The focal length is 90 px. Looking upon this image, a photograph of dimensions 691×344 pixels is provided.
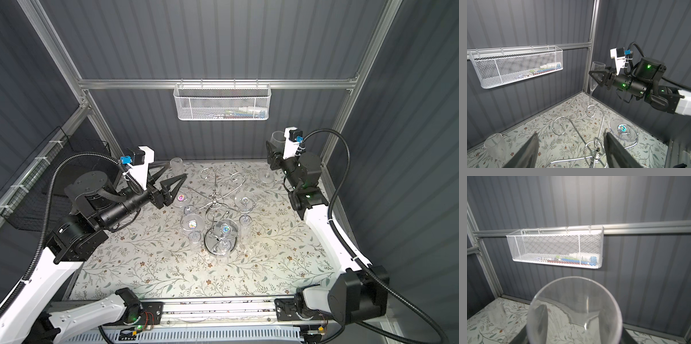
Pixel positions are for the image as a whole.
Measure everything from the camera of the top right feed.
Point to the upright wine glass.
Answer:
(597, 66)

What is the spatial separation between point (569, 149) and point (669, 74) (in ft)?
2.26

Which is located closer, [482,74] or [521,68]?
[482,74]

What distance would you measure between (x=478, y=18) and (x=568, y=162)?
0.72 m

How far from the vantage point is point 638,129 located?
0.69m

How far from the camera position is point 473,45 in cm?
35.7

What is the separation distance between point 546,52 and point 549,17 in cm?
18.3

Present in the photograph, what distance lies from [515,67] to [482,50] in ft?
0.48

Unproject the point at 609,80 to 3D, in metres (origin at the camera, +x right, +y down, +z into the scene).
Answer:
(0.111, -0.012, 0.358)

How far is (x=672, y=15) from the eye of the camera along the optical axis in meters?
0.50

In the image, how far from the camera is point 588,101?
877 millimetres

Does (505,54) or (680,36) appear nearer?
(505,54)

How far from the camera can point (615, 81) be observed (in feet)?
1.20

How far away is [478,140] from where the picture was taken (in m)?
0.50

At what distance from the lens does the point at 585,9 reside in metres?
0.69

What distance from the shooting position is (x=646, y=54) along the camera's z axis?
617mm

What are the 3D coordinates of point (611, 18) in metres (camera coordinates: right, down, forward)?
(0.229, -0.442, 0.695)

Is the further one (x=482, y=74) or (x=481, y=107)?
(x=481, y=107)
